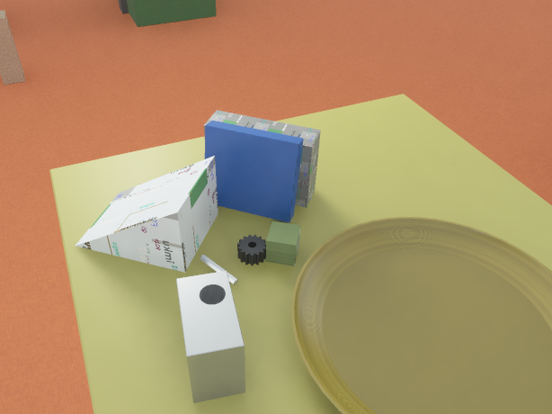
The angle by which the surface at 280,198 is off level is 78°.
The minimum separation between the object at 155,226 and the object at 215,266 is 0.9 cm.
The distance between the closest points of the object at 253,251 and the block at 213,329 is 7.0 cm.
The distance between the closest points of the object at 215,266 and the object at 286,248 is 4.0 cm.
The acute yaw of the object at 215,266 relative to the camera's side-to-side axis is 42°.
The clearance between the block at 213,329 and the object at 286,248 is 8.1 cm.
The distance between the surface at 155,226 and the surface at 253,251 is 10.3 cm.
